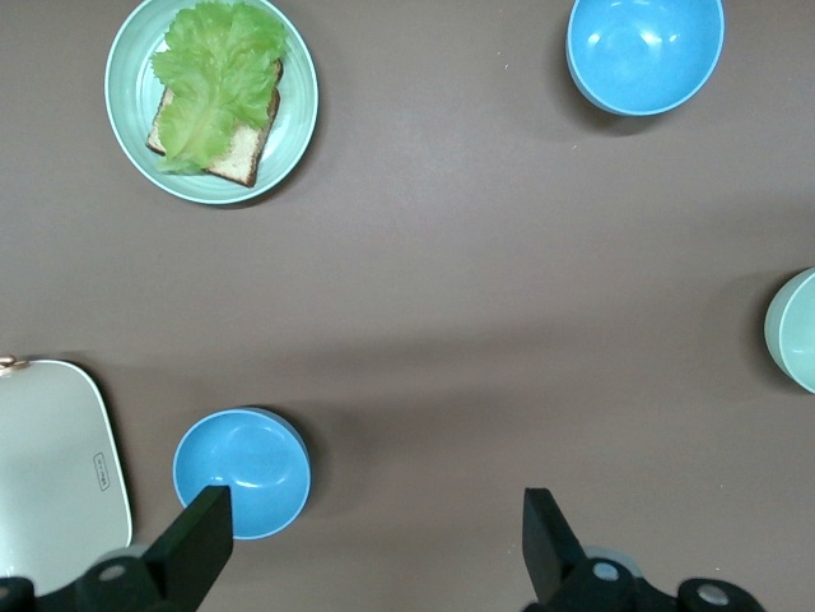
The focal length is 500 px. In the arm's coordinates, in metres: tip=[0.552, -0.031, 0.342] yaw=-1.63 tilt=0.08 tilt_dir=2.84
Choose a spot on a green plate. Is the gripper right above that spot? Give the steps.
Green plate: at (296, 126)
Going straight down, the gripper lands at: (408, 314)
Offset right in the image ≈ -0.105 m
Offset up in the image ≈ 0.188 m
Image right, in the arm's axes = (cos(yaw), sin(yaw)) = (cos(-1.63), sin(-1.63)) = (-0.059, -0.998)
Image up, in the arm's axes = (-sin(yaw), cos(yaw)) = (0.998, -0.059)
Move = offset right × image right + offset up × image up = -0.105 × (-0.059, -0.998) + 0.188 × (0.998, -0.059) = (0.194, 0.094) m
Target = tip + move = (0.552, -0.031) + (0.194, 0.094) = (0.746, 0.063) m
Distance to move = √(0.194² + 0.094²) = 0.216 m
Lined up (within 0.02 m)? 0.216 ≥ 0.02, so no
